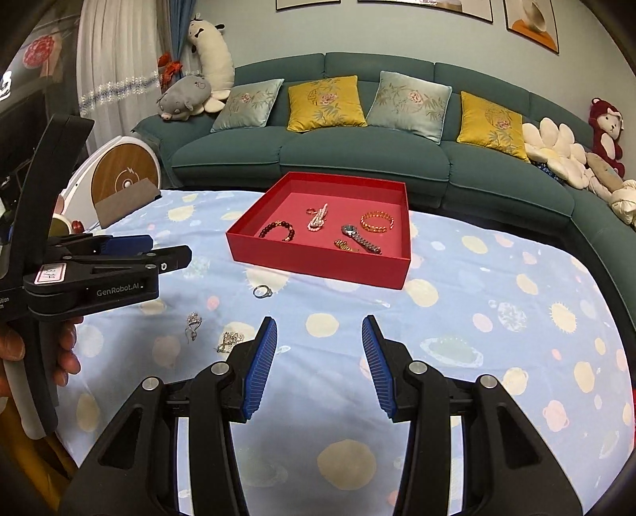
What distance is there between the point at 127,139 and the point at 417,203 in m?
1.449

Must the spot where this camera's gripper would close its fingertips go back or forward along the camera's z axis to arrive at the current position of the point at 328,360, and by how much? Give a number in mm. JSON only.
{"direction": "forward", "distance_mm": 91}

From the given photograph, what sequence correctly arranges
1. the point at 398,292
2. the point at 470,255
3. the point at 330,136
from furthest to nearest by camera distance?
the point at 330,136 > the point at 470,255 > the point at 398,292

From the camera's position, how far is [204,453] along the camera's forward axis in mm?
40

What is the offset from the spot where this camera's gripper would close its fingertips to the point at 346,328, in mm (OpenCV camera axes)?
(29, 39, 119)

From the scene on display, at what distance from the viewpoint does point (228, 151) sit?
1032mm

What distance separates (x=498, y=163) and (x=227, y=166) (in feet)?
4.006

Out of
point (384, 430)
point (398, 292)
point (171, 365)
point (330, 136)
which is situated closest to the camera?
point (384, 430)

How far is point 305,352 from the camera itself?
228mm

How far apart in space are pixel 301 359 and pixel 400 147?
93.3 centimetres

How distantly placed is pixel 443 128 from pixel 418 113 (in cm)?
17.9

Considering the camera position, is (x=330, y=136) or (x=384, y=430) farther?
(x=330, y=136)

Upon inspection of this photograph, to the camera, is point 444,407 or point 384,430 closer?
point 444,407

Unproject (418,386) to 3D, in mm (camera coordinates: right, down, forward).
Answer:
(33, 43, 68)

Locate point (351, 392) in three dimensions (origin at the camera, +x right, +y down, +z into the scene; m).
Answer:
(0.030, 0.121, 0.193)

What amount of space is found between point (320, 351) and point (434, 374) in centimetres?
17.2

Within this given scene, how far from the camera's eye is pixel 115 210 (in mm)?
494

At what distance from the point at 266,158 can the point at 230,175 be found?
0.212m

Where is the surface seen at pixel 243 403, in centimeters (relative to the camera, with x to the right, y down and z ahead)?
(-2.3, 4.6, 6.4)

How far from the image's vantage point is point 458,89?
102.2 cm

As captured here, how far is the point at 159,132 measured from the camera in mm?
1058

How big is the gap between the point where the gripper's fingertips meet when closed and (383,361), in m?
0.051

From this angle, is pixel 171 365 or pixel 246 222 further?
pixel 246 222

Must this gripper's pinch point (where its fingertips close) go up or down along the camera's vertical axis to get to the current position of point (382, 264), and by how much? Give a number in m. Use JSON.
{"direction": "up", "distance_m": 0.029}

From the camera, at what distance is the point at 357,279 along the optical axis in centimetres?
29.6

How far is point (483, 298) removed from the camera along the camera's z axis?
265 millimetres

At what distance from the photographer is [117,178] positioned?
871mm
